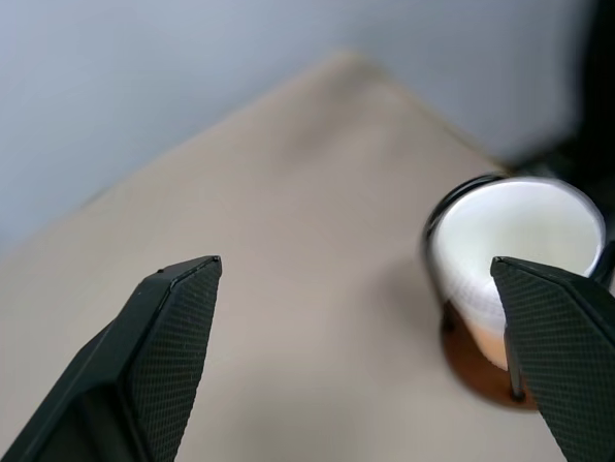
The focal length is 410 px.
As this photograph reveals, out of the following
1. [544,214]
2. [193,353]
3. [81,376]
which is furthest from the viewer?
[544,214]

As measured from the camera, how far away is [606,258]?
188mm

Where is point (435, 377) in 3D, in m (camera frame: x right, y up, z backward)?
(0.094, -0.108, -0.295)

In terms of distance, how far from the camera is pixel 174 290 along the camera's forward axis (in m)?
0.075

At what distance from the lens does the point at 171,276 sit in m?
0.081

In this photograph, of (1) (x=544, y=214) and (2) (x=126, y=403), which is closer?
(2) (x=126, y=403)

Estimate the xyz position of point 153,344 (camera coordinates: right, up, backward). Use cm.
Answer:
(-2.5, -1.8, -6.5)

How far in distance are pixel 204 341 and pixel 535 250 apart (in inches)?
7.18

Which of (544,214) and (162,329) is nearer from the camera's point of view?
(162,329)

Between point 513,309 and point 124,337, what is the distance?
8.4 cm

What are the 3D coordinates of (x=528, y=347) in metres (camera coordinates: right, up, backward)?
(0.048, -0.026, -0.087)

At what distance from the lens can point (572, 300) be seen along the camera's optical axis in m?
0.072

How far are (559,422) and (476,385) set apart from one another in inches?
8.97

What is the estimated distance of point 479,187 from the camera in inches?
8.88

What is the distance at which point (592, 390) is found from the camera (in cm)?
6.6

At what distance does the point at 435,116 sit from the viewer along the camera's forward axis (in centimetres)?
45.1

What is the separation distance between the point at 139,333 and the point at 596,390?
7.4 centimetres

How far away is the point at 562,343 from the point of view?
7.4cm

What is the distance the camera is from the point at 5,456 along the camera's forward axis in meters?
0.053

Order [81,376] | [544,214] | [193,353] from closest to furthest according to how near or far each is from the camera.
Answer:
[81,376], [193,353], [544,214]
